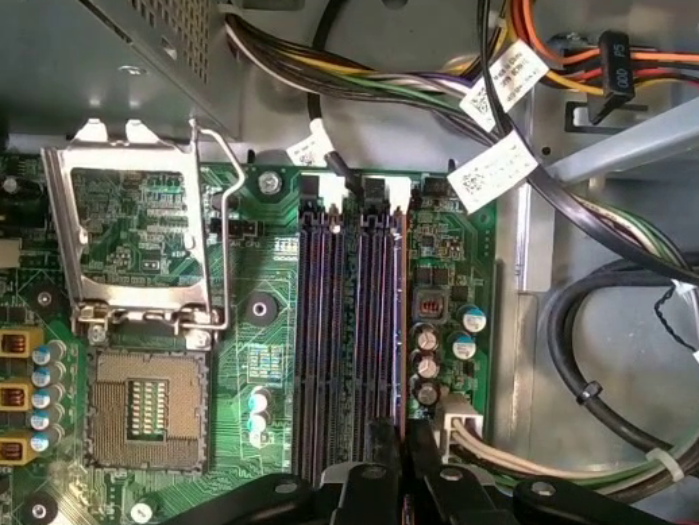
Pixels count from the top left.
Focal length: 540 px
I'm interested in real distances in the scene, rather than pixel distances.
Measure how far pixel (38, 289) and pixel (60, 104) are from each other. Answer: 7.0 centimeters
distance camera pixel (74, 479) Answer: 18.8 centimeters
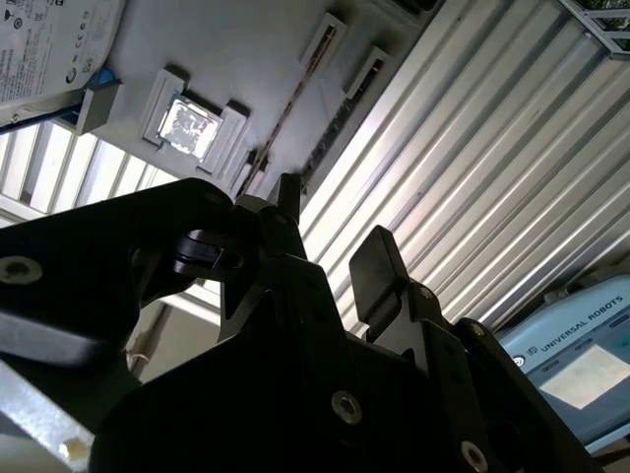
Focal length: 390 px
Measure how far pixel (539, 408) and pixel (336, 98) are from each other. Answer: 23.7 centimeters
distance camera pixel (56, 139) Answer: 29.7 centimeters
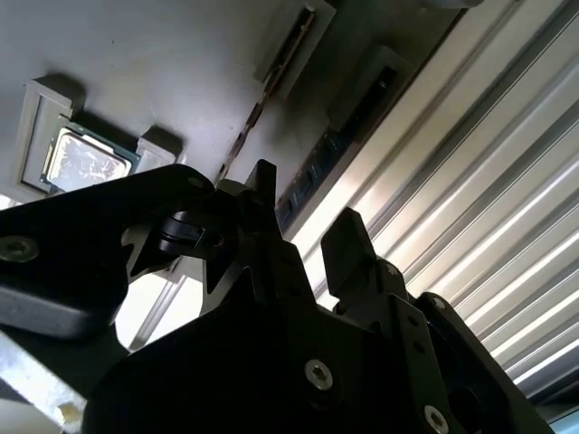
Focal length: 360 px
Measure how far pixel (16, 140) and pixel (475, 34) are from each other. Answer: 20.6 centimeters
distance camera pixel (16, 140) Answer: 15.8 centimeters
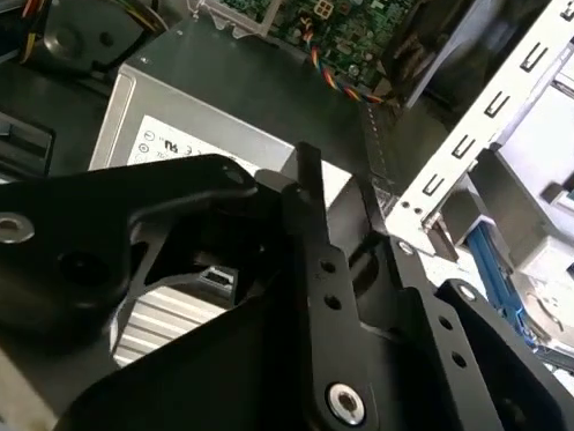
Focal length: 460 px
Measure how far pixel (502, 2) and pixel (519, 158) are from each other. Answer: 22.9 centimeters
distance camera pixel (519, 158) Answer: 37.3 centimeters
